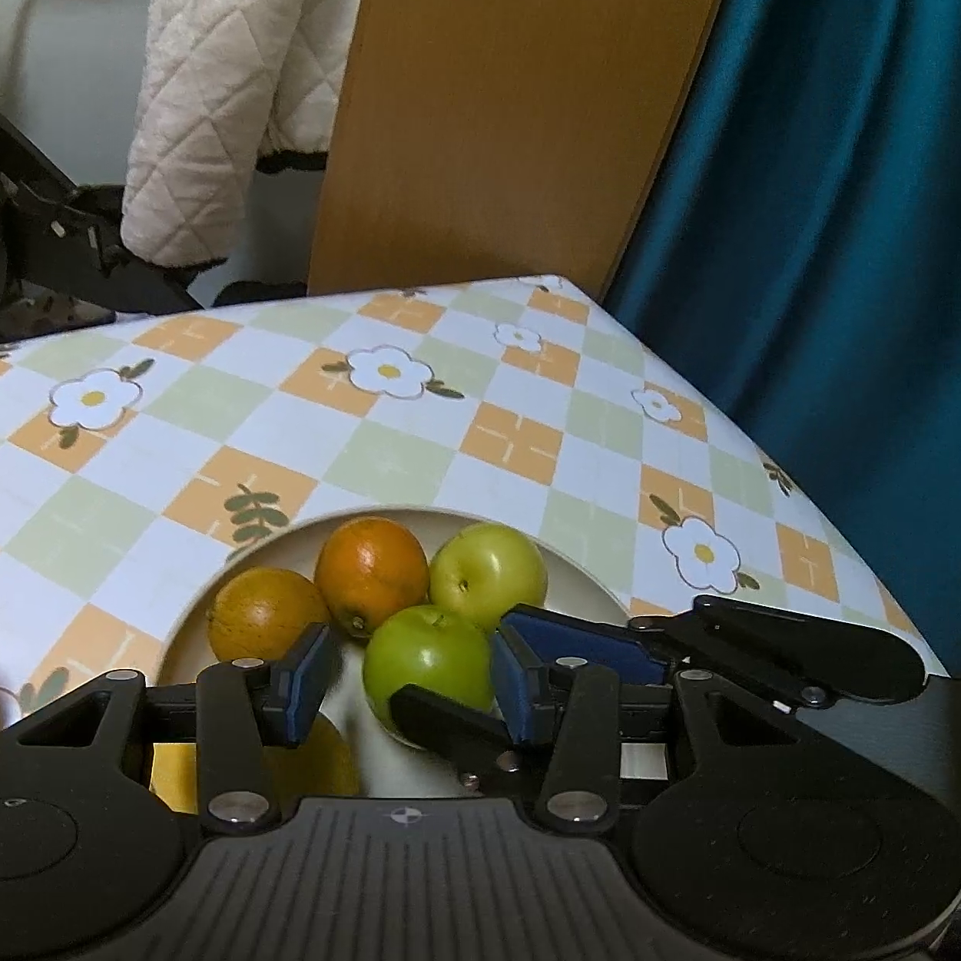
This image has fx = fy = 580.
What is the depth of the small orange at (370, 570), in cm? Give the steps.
Actual size ≈ 3.9 cm
Endpoints: (325, 599), (417, 541)
Size in the image = sqrt((417 - 325)^2 + (599 - 541)^2) = 109 px
Depth = focal length * actual size / size in the image = 580 * 3.9 / 109 = 20.8 cm
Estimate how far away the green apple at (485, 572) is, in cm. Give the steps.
Actual size ≈ 4.4 cm
Endpoints: (440, 548), (543, 603)
Size in the image = sqrt((543 - 440)^2 + (603 - 548)^2) = 117 px
Depth = focal length * actual size / size in the image = 580 * 4.4 / 117 = 21.8 cm
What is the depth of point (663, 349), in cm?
55.4
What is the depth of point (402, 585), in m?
0.199
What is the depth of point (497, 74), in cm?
39.8
